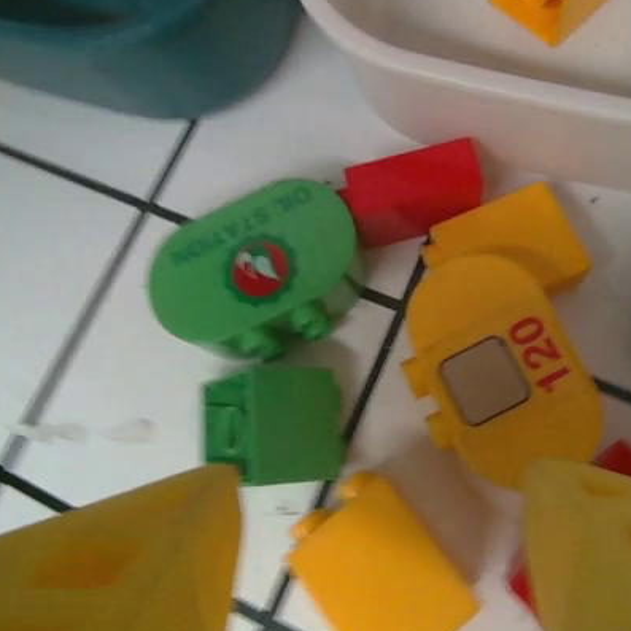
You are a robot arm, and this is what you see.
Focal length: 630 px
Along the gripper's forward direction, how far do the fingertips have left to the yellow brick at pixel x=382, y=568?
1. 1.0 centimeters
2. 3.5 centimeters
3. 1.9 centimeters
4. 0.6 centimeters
2
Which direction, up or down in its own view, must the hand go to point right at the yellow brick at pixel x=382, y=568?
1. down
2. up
1
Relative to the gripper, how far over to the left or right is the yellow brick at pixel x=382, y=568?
0.2 centimeters to the right
